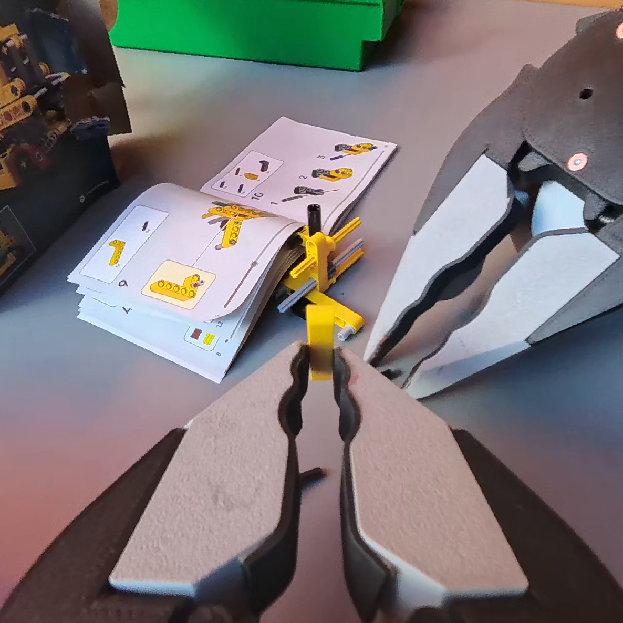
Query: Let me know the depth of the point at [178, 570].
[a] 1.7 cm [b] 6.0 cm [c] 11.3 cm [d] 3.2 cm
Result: [b]
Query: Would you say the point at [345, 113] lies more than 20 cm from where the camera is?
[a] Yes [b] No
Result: [a]
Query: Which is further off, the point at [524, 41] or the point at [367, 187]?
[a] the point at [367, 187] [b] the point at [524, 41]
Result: [b]
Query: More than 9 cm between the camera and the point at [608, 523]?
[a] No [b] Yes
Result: [b]
